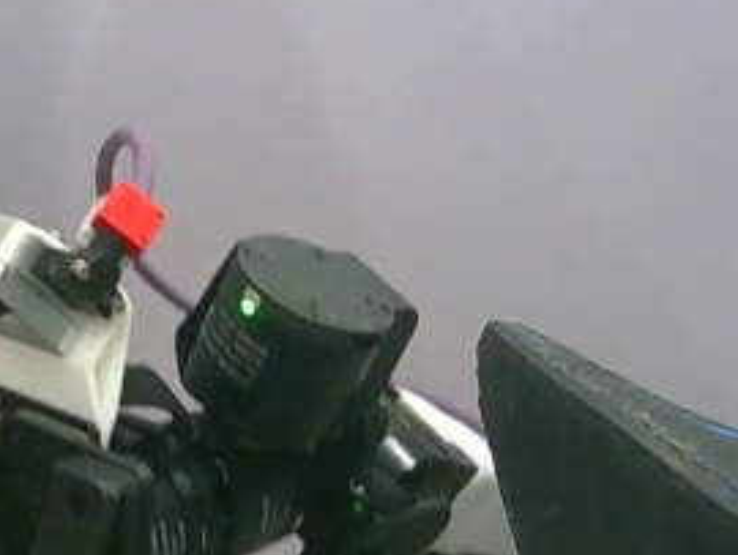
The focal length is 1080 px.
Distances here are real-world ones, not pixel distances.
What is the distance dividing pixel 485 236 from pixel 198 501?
1.893 feet

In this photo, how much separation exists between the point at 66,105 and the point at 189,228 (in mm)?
174

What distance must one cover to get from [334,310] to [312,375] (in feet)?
0.075

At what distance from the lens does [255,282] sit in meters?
0.353

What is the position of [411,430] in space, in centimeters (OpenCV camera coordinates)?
(1.6, 6.2, 44.9)

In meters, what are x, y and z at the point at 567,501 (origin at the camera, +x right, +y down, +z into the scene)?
(0.021, 0.024, 0.125)

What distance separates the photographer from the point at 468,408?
36.90 inches

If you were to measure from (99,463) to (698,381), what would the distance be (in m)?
0.674

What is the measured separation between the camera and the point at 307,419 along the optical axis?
36.8cm

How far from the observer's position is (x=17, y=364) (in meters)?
0.322

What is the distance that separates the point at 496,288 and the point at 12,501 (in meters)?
0.635

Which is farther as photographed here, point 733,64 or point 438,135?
point 438,135

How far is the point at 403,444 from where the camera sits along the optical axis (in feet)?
1.426

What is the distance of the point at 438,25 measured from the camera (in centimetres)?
87.3

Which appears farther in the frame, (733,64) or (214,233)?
(214,233)

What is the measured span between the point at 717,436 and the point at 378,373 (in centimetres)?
28.8

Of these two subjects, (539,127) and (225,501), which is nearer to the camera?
(225,501)

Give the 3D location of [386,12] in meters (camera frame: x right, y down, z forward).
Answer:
(0.013, -0.217, 0.883)

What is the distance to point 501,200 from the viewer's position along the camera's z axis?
2.924 ft

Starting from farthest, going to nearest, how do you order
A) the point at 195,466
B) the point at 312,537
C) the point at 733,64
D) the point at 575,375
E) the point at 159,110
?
the point at 159,110, the point at 733,64, the point at 312,537, the point at 195,466, the point at 575,375

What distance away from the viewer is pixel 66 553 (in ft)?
0.904

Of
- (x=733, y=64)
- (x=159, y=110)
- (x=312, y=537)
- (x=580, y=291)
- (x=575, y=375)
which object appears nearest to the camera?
(x=575, y=375)

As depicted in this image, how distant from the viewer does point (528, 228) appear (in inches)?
35.01
